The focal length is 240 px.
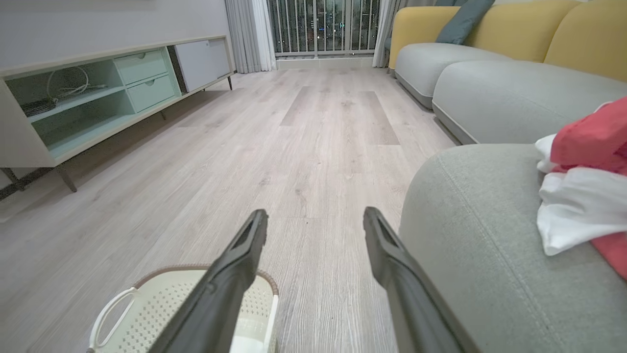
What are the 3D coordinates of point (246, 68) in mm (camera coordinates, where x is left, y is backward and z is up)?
(970, -3556, 1585)

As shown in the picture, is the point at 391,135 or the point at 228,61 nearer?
the point at 391,135

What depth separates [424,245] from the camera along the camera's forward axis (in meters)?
0.435

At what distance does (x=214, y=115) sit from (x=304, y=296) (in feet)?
5.761

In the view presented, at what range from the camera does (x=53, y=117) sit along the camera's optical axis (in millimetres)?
1269

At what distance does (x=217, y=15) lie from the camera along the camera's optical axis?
9.494 ft

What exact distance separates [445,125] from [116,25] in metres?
2.197

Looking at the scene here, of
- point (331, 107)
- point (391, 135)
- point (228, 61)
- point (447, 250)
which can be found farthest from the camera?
point (228, 61)

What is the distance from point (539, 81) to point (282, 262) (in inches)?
44.60

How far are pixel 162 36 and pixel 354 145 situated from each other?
188.0 centimetres

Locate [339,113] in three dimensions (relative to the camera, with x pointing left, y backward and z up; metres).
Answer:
(-0.200, -1.862, 0.481)

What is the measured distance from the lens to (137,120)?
1390 mm

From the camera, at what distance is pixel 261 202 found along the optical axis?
3.137 ft

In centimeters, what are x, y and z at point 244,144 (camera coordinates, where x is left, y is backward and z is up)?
(40.7, -144.5, 18.8)

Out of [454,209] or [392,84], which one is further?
[392,84]

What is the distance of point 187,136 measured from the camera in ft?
5.243

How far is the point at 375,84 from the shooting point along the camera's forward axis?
2632mm

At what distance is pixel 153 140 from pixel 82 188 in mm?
531

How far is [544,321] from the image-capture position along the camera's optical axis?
209 mm

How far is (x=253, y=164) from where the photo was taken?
1.231 meters

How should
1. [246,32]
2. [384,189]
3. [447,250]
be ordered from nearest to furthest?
[447,250]
[384,189]
[246,32]

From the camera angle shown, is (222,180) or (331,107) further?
(331,107)

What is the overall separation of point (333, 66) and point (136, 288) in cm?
382.8
